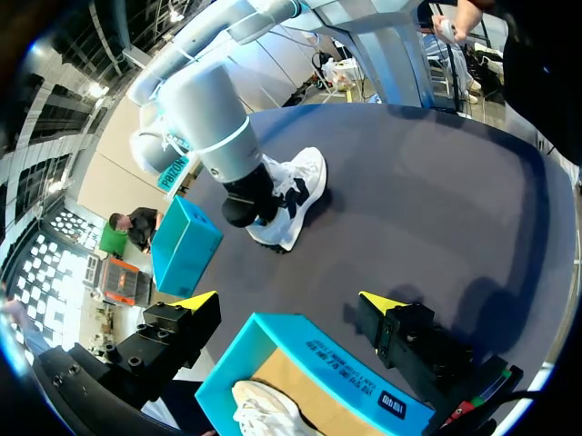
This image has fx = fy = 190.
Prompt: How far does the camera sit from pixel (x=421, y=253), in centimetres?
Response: 28.8 cm

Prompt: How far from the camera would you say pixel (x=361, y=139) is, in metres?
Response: 0.475 m

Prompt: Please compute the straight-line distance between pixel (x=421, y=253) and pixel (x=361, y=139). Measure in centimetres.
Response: 34.7 cm

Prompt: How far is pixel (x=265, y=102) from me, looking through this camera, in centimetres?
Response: 219.7 cm

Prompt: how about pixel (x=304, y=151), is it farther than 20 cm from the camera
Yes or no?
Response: Yes

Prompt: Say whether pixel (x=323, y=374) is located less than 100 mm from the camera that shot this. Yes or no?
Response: No

